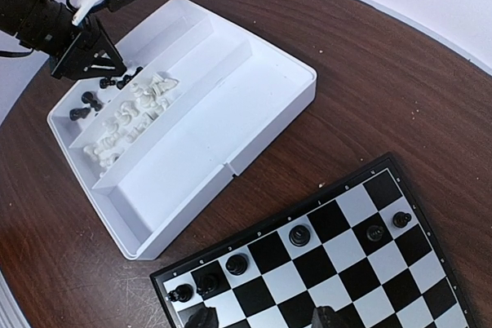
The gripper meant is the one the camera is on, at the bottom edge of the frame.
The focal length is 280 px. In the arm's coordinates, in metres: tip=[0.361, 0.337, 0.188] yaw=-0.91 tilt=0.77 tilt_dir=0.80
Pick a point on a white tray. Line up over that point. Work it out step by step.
White tray: at (242, 89)
Going straight down, the gripper lands at: (287, 290)
Offset right in the image ~ -0.043 m
Offset up in the image ~ 0.225 m
Image right, in the arm's axes = (cos(yaw), sin(yaw)) = (cos(-0.91), sin(-0.91)) = (0.614, -0.790)
Image up, in the arm's axes = (-sin(yaw), cos(yaw)) = (0.790, 0.614)
Move = offset right * image right + offset up * image up = -0.043 * (0.614, -0.790) + 0.225 * (0.790, 0.614) = (0.151, 0.172) m
Goal = tip + move = (0.361, 0.337) + (0.151, 0.172) = (0.512, 0.509) m
Distance to move = sqrt(0.151**2 + 0.172**2) = 0.229 m
Lined up to begin with (within 0.02 m)? 0.229 >= 0.02, so no
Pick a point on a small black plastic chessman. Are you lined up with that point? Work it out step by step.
Small black plastic chessman: at (183, 294)
Going straight down, the gripper lands at: (287, 290)
Offset right in the image ~ -0.098 m
Offset up in the image ~ -0.006 m
Image right, in the arm's axes = (cos(yaw), sin(yaw)) = (cos(-0.91), sin(-0.91)) = (0.614, -0.790)
Image up, in the arm's axes = (-sin(yaw), cos(yaw)) = (0.790, 0.614)
Move = offset right * image right + offset up * image up = -0.098 * (0.614, -0.790) + (-0.006) * (0.790, 0.614) = (-0.065, 0.074) m
Goal = tip + move = (0.361, 0.337) + (-0.065, 0.074) = (0.296, 0.411) m
Distance to move = sqrt((-0.065)**2 + 0.074**2) = 0.098 m
Lined up (within 0.02 m)? 0.098 >= 0.02, so no
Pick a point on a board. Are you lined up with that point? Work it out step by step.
Board: at (392, 285)
Going straight down, the gripper lands at: (287, 290)
Offset right in the image ~ 0.100 m
Offset up in the image ~ -0.005 m
Image right, in the arm's axes = (cos(yaw), sin(yaw)) = (cos(-0.91), sin(-0.91)) = (0.614, -0.790)
Image up, in the arm's axes = (-sin(yaw), cos(yaw)) = (0.790, 0.614)
Move = offset right * image right + offset up * image up = 0.100 * (0.614, -0.790) + (-0.005) * (0.790, 0.614) = (0.057, -0.082) m
Goal = tip + move = (0.361, 0.337) + (0.057, -0.082) = (0.418, 0.255) m
Distance to move = sqrt(0.057**2 + (-0.082)**2) = 0.100 m
Lined up (within 0.02 m)? 0.100 >= 0.02, so no
